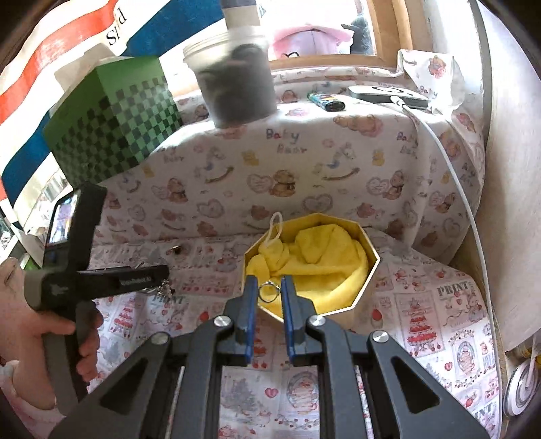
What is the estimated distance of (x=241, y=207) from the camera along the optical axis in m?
0.25

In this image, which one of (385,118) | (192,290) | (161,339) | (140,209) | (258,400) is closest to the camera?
(161,339)

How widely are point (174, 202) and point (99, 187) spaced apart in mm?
118

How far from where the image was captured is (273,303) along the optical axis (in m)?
0.16

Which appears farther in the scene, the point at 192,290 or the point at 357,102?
the point at 192,290

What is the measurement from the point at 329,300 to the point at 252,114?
18.9 cm

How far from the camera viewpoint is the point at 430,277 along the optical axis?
0.19 metres

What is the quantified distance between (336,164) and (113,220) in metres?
0.35

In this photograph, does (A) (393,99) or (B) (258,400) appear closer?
(B) (258,400)

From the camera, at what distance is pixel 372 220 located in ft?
0.80

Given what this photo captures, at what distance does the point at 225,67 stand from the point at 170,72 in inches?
5.69

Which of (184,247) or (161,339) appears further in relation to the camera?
(184,247)

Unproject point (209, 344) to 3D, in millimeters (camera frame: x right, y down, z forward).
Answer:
(-21, 41, 62)

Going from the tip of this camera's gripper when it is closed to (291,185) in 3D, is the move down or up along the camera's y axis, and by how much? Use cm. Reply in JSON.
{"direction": "up", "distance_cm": 8.3}

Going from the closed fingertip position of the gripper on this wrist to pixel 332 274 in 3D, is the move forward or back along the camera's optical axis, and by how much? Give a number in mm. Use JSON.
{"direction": "forward", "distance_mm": 53}

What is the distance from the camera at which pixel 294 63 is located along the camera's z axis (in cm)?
24.5

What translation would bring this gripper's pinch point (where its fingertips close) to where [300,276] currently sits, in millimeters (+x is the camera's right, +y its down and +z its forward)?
(29, 11, 68)

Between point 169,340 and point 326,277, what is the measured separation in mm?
152

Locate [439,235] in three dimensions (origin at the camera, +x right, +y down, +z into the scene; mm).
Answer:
(261, 12, 240)

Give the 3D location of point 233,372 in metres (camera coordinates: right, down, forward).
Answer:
(-0.032, 0.129, 0.150)

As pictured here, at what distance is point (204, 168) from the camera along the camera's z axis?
0.708ft

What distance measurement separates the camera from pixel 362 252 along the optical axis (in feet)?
0.57

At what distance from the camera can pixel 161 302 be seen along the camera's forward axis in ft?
0.73

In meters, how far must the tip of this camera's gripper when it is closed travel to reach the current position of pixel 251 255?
0.08

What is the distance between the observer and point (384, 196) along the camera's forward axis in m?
0.21

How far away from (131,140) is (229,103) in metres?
0.11

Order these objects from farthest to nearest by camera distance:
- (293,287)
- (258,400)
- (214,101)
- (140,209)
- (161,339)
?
(140,209)
(214,101)
(258,400)
(293,287)
(161,339)
